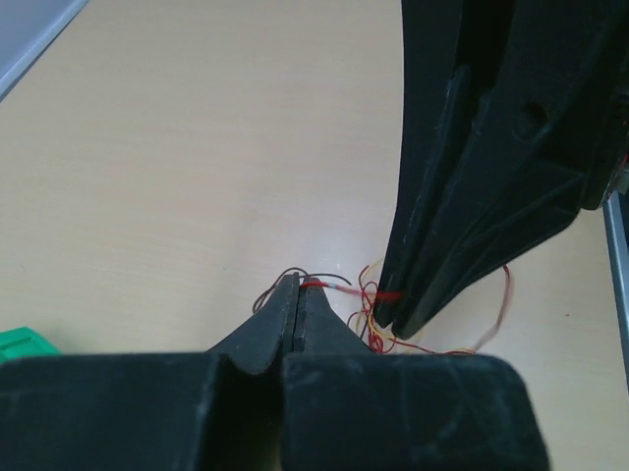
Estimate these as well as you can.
**Tell me the distance between the spot at (x=361, y=168) and the spot at (x=348, y=36). I need it in cm.**
21.9cm.

**Work out how far the spot at (x=511, y=238) is from the camera's viewpoint. I need it in cm.**
12.3cm.

**Which is at less depth: the spot at (x=415, y=174) or the spot at (x=311, y=260)?**
The spot at (x=415, y=174).

**Which one is farther, camera-wise: the spot at (x=348, y=36) or the spot at (x=361, y=168)?**
The spot at (x=348, y=36).

**distance from camera to the spot at (x=56, y=150)? I need it in cm.**
43.7cm.

**How far does the camera sit from the spot at (x=185, y=114)? I need it in cm.**
45.1cm.

**what is distance between the spot at (x=511, y=238) and the spot at (x=415, y=174)
I need it in cm.**
3.7cm.

